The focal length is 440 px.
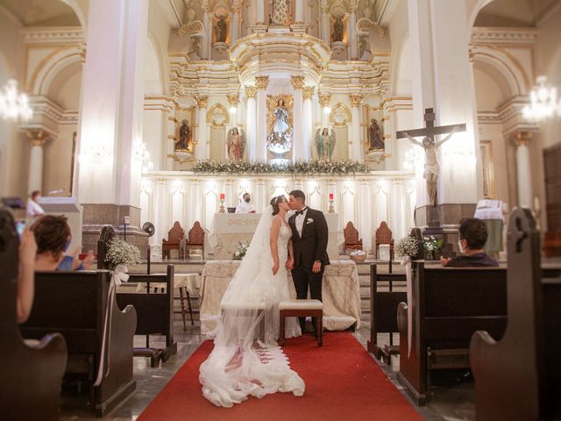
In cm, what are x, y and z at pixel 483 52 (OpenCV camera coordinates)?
(390, -304, 850)

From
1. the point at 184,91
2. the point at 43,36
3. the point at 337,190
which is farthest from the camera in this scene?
the point at 184,91

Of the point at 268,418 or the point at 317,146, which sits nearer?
the point at 268,418

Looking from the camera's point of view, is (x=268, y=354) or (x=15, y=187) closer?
(x=15, y=187)

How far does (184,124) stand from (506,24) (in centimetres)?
1646

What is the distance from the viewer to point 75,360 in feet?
10.4

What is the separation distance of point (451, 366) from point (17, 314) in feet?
9.82

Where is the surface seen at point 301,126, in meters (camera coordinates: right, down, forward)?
(0.79, -3.21, 16.95)

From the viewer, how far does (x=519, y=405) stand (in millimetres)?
2020

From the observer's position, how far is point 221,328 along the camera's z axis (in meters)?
4.75

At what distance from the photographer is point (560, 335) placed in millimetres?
1928

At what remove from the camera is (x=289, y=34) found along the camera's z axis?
16078 millimetres

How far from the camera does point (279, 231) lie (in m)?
5.77

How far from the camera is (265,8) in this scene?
18.2m

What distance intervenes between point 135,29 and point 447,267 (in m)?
9.50

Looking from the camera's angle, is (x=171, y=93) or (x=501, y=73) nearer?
(x=501, y=73)

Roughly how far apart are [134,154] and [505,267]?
8.84 metres

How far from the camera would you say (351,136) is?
17.8 metres

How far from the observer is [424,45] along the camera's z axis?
10477mm

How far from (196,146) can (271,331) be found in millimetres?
13249

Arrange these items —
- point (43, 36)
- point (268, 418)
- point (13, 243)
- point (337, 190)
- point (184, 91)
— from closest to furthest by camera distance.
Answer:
point (13, 243)
point (43, 36)
point (268, 418)
point (337, 190)
point (184, 91)

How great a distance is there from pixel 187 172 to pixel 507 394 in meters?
13.8

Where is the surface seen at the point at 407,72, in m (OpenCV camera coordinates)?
(4.69, -5.11, 16.38)
